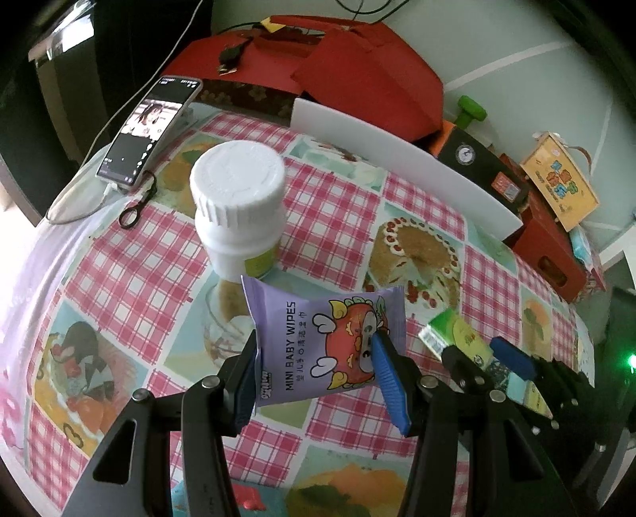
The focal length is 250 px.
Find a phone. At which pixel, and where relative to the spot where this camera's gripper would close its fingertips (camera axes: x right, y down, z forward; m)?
[151,131], offset (-0.185, -0.193, 0.062)

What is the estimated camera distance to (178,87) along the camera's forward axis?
0.20 m

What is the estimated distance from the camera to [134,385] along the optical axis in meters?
0.13

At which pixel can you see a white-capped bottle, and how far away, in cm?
[239, 199], 10.1 cm

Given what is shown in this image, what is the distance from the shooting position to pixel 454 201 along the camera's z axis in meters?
0.31

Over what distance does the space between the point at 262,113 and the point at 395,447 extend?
1.847 ft

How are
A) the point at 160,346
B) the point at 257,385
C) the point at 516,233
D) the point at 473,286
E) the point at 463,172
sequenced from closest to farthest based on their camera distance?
the point at 257,385, the point at 160,346, the point at 473,286, the point at 463,172, the point at 516,233

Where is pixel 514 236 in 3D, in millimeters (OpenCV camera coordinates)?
(372, -70, 344)

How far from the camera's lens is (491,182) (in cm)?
27.4

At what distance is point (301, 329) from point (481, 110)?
57.9 centimetres

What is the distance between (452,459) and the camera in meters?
0.04

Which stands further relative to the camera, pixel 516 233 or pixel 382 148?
pixel 516 233

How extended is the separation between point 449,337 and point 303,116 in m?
0.32

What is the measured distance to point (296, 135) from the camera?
0.887 feet

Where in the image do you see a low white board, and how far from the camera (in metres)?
[398,147], 0.285 metres

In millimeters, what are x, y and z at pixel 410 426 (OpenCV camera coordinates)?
(29, 47, 61)

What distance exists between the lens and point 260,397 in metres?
0.10

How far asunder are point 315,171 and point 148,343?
230 mm

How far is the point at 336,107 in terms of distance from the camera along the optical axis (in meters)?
0.28

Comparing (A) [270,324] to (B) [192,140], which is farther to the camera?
(B) [192,140]
